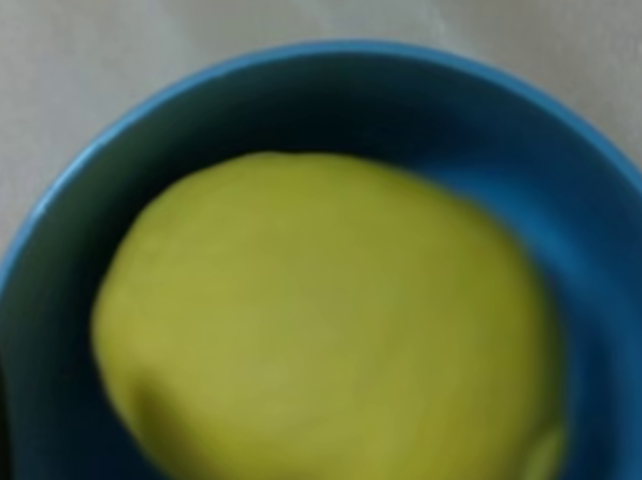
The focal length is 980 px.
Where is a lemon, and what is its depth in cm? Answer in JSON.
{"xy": [329, 340], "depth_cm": 13.6}
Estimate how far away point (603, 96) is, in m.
0.203
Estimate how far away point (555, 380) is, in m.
0.145
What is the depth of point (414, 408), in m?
0.134
